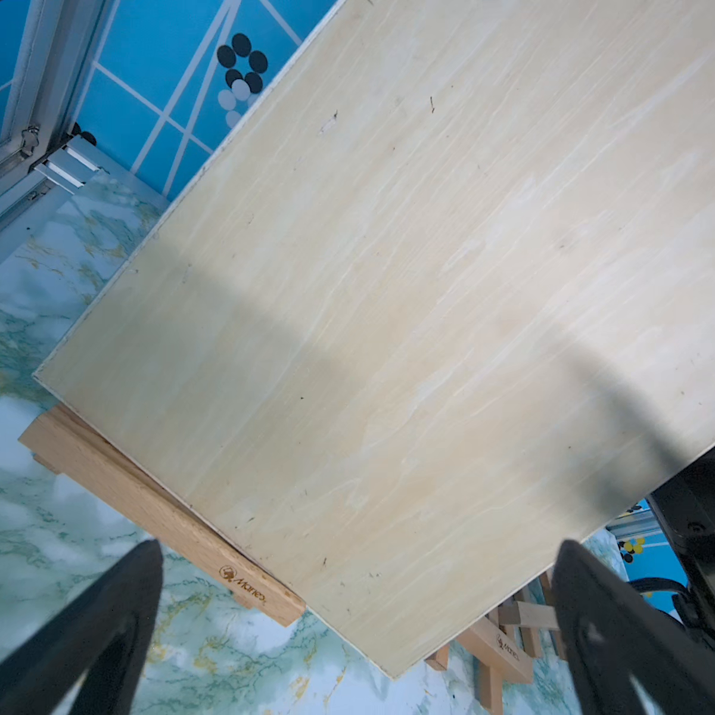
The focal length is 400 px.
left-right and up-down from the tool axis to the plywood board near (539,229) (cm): right: 8 and up: 5
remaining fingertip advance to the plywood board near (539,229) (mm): 118
